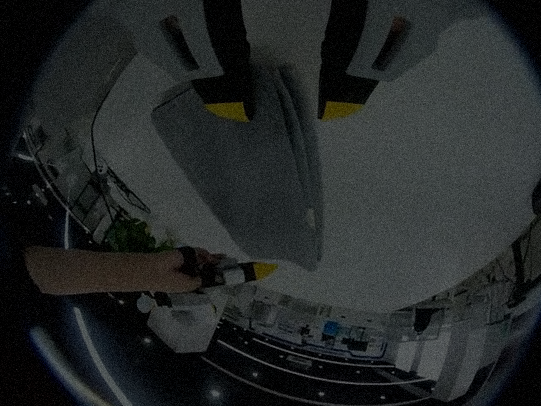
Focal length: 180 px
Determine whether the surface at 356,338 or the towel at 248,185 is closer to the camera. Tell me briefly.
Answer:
The towel at 248,185 is nearer.
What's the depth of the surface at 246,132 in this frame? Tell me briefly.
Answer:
It's about 5.4 in away.
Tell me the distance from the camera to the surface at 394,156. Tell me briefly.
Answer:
Around 4.8 in.
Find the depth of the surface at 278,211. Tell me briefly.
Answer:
Its depth is about 8.3 in.
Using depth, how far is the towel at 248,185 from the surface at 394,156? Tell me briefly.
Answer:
Estimated: 5.7 in.
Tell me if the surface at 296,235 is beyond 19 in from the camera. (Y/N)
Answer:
N.
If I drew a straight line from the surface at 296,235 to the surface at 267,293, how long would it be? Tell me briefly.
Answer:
About 109.3 in.
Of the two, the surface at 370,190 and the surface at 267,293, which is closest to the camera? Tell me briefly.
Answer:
The surface at 370,190, it seems.
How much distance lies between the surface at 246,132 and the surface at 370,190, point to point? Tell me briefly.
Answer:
approx 5.0 in
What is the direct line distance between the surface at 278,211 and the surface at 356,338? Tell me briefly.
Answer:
About 242.3 in.
